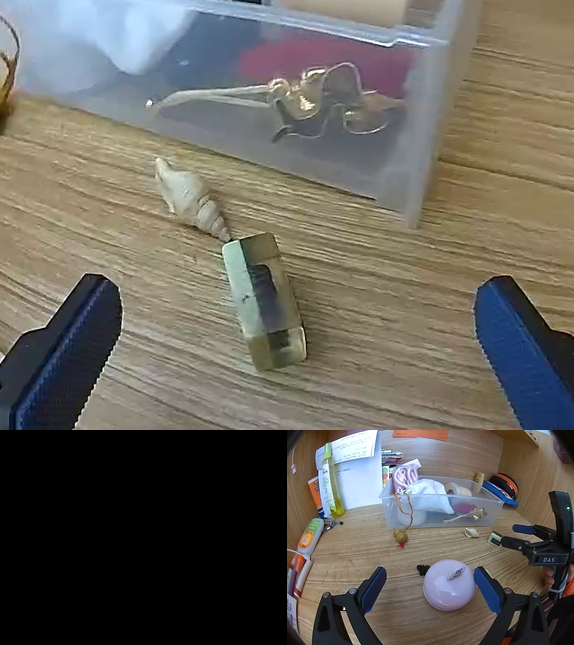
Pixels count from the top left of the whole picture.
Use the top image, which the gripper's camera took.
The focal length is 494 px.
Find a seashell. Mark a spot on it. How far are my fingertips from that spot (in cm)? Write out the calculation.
Where the fingertips would meet: at (298, 288), depth ≈ 12.9 cm
Seashell: at (189, 198), depth ≈ 17.3 cm
Ahead = object depth - fingertip depth = 17.3 - 12.9 = 4.4 cm
Right of the fingertips ≈ -3.9 cm
Down from the fingertips ≈ -2.0 cm
Total distance = √(ahead² + right² + down²) = √(4.4² + (-3.9)² + (-2.0)²) = 6.2 cm
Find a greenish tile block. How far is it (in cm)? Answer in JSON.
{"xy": [264, 301], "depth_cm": 13.0}
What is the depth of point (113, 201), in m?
0.192
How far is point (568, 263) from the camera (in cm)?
15.5
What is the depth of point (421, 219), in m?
0.176
